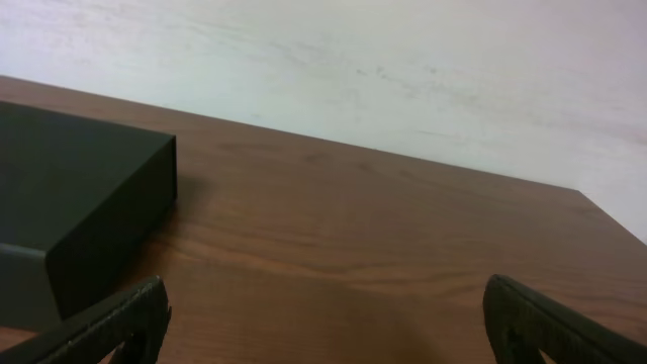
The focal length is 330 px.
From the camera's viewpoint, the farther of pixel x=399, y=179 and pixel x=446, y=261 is pixel x=399, y=179.
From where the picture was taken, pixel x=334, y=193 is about 18 in away.
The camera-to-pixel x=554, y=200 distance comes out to 23 in.
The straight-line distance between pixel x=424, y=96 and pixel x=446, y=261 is 12 in.
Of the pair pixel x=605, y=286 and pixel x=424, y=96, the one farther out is pixel x=424, y=96.
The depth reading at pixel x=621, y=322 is 14 in.
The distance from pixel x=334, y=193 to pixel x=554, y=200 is 17 in.
